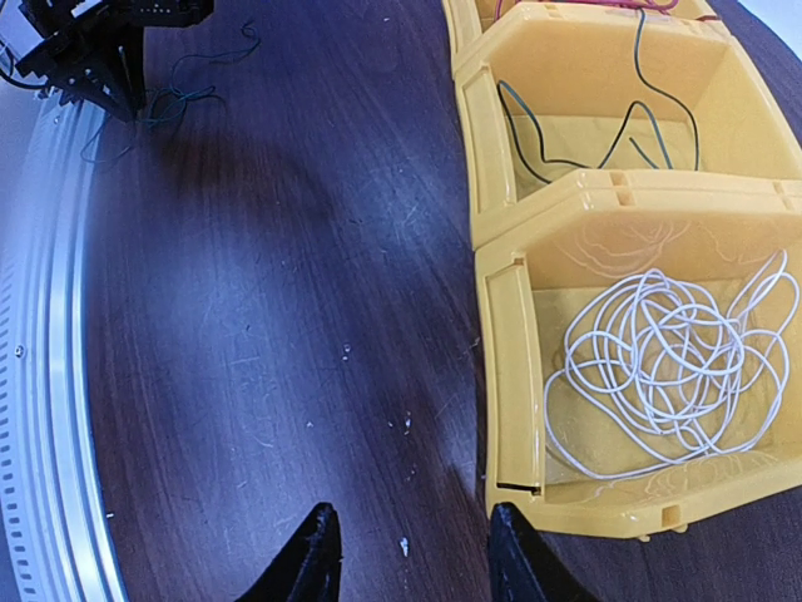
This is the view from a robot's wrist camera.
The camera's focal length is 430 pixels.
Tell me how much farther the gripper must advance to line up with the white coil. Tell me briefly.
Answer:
Something like 3.8 inches.
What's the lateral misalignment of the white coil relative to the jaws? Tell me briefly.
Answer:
That's 5.1 inches right.
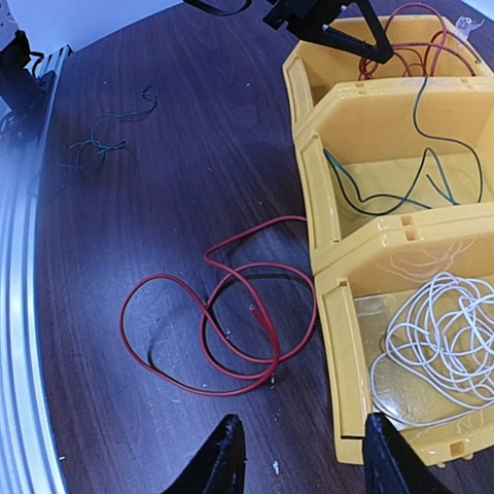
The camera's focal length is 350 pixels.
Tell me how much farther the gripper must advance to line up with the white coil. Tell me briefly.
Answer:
Something like 4.6 inches.
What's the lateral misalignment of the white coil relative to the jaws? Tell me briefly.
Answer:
That's 5.5 inches right.
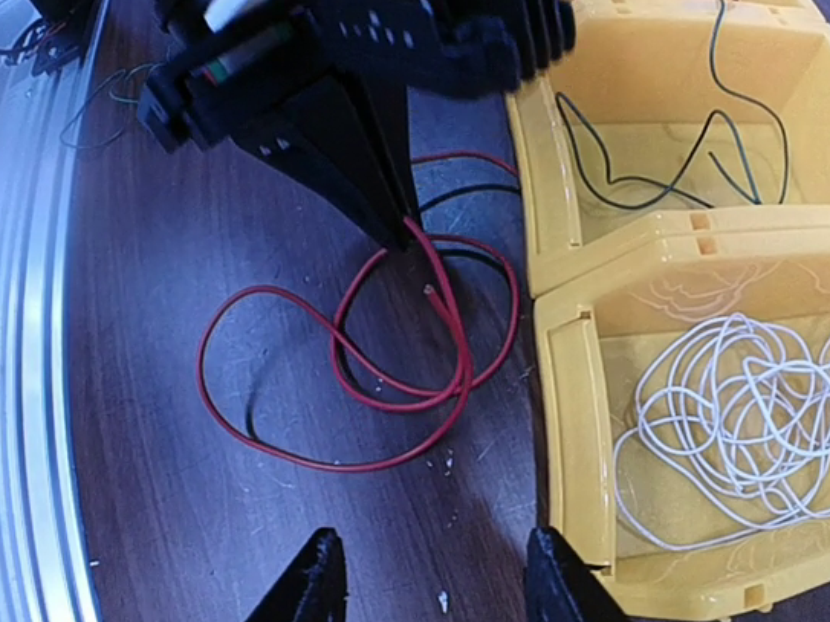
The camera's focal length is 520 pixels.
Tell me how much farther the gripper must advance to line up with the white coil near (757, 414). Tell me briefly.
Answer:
Something like 3.5 inches.
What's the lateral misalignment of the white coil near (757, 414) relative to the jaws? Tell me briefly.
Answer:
That's 5.7 inches right.
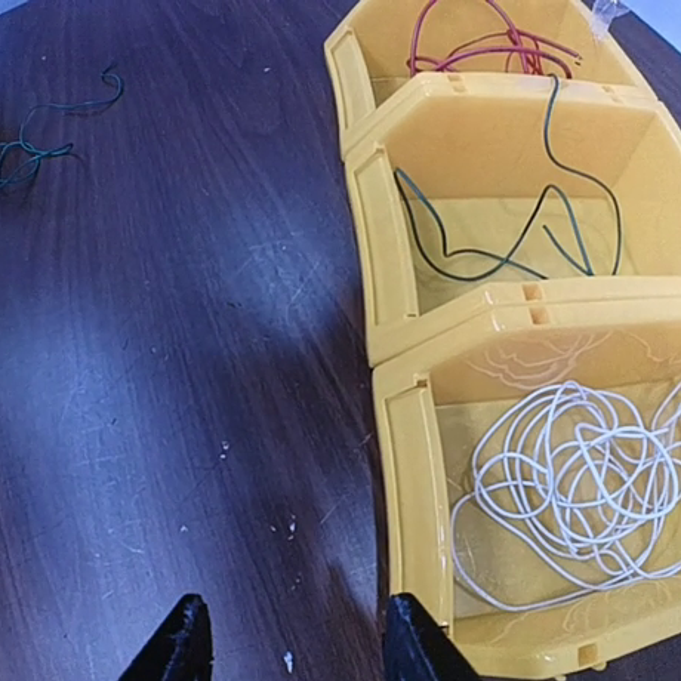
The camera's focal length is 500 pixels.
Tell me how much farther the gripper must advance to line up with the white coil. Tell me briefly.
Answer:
Something like 3.6 inches.
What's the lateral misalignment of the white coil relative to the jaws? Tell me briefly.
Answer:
That's 5.1 inches right.
